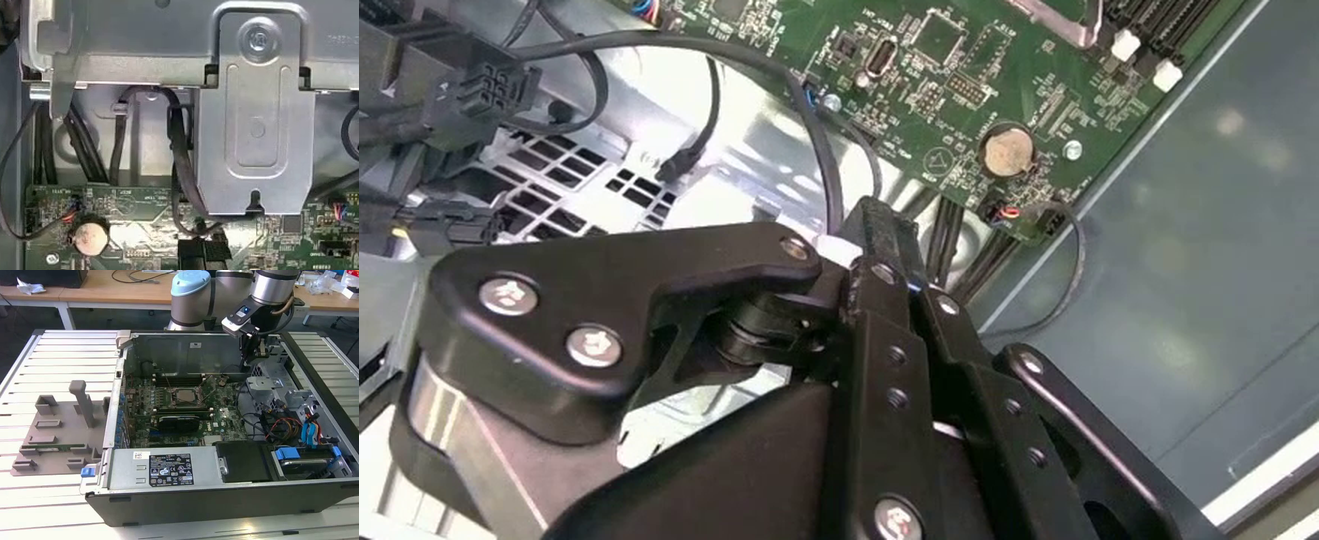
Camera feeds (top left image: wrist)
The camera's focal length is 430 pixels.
(1) the metal bracket at (255, 112) or pixel (127, 127) nearer to camera
A. pixel (127, 127) B. the metal bracket at (255, 112)
Solution: B
(2) Verify: pixel (52, 245) has smaller depth from the camera than pixel (234, 62).
A. No B. Yes
Solution: A
(3) What depth does the camera see pixel (233, 216) at?
A. 442 mm B. 190 mm C. 290 mm
Solution: B
(4) How far would I have to move to get from the metal bracket at (255, 112) to pixel (127, 127) in a straight line?
A. 194 mm B. 69 mm C. 116 mm
Solution: C
(5) Determine whether pixel (329, 12) or pixel (94, 180) is closer to the camera.
A. pixel (94, 180) B. pixel (329, 12)
Solution: B
(6) Between pixel (234, 62) and pixel (329, 12), how far is it?
A. 68 mm B. 102 mm C. 31 mm D. 46 mm
Solution: D
(7) depth of pixel (119, 241)
A. 179 mm B. 267 mm
Solution: B
(8) Please estimate how far pixel (233, 216) lies from pixel (94, 180).
A. 111 mm B. 57 mm C. 425 mm D. 218 mm
Solution: A
